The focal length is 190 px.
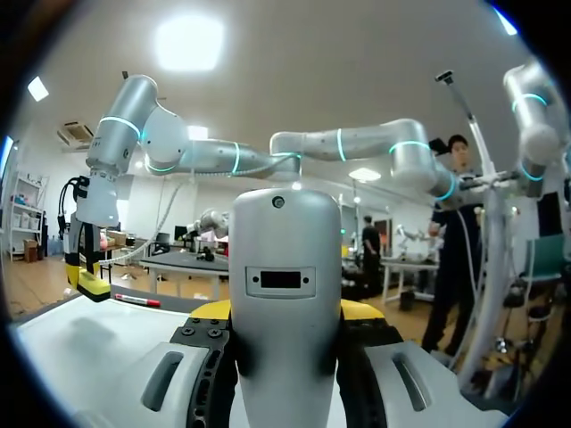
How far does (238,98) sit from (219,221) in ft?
5.320

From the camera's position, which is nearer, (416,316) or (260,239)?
(260,239)

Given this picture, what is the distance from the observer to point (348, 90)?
1.701 meters

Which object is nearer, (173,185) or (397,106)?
(397,106)

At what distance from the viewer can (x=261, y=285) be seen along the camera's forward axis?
0.226ft

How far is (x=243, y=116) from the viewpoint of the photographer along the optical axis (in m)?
2.313

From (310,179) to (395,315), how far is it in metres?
3.418

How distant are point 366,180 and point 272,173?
431.2cm

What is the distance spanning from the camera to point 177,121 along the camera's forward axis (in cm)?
28.5

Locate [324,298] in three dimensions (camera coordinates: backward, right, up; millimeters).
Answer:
(-71, 14, -31)

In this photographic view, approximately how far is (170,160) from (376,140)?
1.654 ft

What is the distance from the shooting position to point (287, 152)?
0.551 m

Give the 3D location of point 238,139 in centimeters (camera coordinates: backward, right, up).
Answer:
(-292.6, -87.6, 138.6)

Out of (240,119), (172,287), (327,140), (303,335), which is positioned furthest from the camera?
(172,287)

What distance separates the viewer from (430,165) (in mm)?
379

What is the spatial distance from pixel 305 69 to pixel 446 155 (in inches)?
117.72

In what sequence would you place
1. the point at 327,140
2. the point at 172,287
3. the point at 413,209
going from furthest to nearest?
the point at 413,209, the point at 172,287, the point at 327,140

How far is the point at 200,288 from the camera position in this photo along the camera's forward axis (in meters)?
2.808

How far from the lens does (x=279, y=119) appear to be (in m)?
2.380

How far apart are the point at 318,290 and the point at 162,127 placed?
37.5cm

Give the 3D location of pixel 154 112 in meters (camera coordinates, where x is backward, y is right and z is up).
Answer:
(-0.243, -0.255, 0.204)

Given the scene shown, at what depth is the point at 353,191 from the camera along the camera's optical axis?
463.9 cm

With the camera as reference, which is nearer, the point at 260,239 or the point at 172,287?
the point at 260,239
